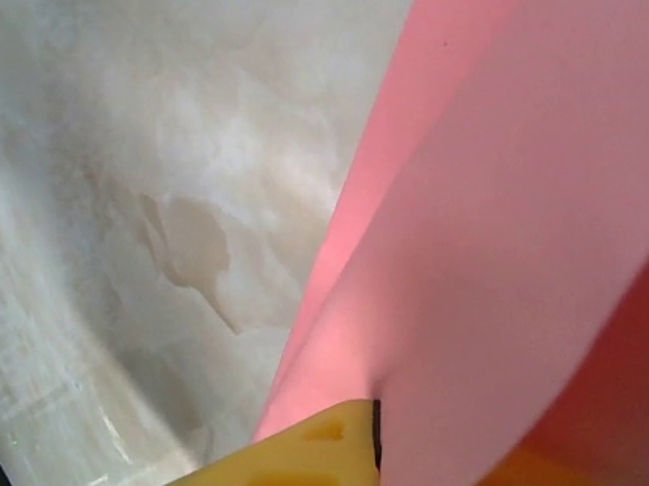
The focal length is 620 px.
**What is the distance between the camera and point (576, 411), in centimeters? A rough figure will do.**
Close to 8 cm.

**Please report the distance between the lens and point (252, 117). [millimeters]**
Its depth is about 117 mm.

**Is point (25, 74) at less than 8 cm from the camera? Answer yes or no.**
no

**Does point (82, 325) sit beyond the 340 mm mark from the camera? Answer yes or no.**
no

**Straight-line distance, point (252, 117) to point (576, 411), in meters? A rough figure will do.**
The distance is about 0.08 m.

